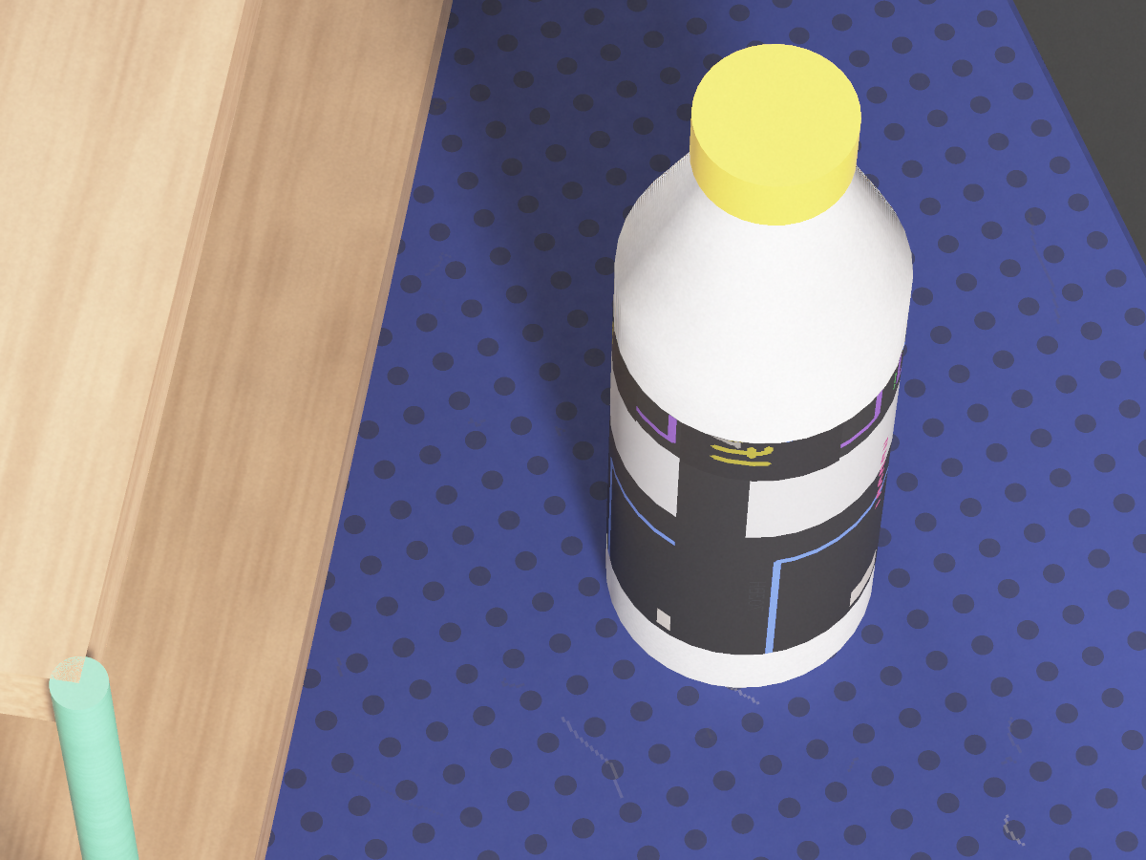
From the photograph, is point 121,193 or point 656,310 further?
point 656,310

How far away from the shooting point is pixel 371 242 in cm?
104.1

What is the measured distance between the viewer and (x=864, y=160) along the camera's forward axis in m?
1.070

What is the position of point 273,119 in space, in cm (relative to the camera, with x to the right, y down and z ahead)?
(-6.4, -6.6, 105.6)

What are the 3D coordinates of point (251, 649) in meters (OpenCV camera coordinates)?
(-0.065, 0.044, 0.994)

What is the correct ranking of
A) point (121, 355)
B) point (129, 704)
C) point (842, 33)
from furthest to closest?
1. point (842, 33)
2. point (129, 704)
3. point (121, 355)

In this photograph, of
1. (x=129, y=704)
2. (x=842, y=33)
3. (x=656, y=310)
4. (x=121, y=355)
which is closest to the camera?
(x=121, y=355)

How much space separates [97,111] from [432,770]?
250mm

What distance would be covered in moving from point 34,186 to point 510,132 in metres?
0.305

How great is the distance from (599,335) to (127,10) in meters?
0.270

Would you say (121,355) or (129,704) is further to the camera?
(129,704)

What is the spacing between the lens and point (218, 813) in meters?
0.976

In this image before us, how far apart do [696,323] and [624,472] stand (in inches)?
2.77

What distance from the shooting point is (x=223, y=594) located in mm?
1000

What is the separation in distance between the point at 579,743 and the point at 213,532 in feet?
0.283

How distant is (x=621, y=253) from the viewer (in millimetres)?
914

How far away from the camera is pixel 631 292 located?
2.980ft

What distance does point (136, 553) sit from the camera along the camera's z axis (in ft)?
3.296

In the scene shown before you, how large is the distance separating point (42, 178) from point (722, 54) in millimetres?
330

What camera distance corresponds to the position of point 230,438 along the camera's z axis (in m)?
1.018

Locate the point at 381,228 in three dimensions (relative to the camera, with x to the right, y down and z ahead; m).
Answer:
(-0.041, -0.043, 1.043)

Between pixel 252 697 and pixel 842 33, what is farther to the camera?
pixel 842 33

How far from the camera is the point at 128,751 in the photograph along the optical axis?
0.983 meters
